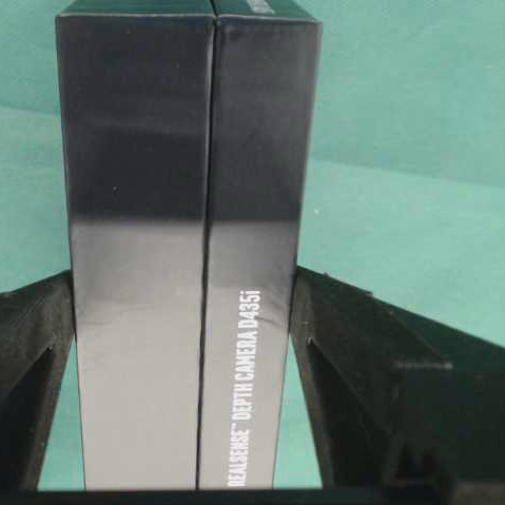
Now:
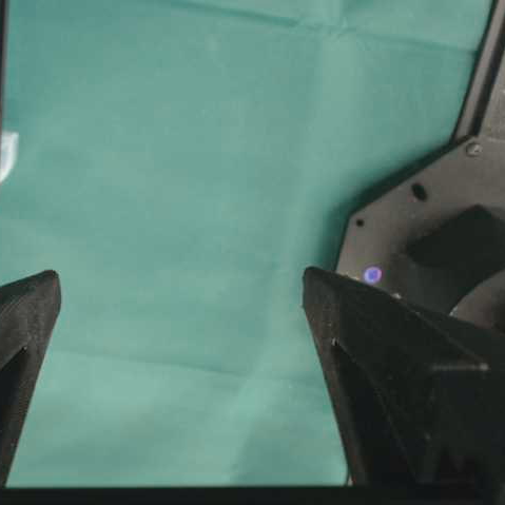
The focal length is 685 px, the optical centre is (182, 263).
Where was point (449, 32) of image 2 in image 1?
out of view
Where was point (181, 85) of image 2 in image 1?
out of view
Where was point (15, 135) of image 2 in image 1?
out of view
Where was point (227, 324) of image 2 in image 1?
out of view
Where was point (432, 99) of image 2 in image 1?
out of view
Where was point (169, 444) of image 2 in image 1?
out of view
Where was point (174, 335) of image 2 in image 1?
out of view
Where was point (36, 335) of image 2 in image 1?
on the gripper
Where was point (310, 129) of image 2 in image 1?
out of view
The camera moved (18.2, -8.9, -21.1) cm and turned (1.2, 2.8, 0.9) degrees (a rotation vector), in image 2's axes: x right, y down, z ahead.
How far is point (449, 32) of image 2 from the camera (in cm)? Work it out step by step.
In image 1: out of view, so can't triangulate
Depth ≈ 39.8 cm
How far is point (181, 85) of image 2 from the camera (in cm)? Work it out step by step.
In image 1: out of view, so can't triangulate
Depth ≈ 41.0 cm
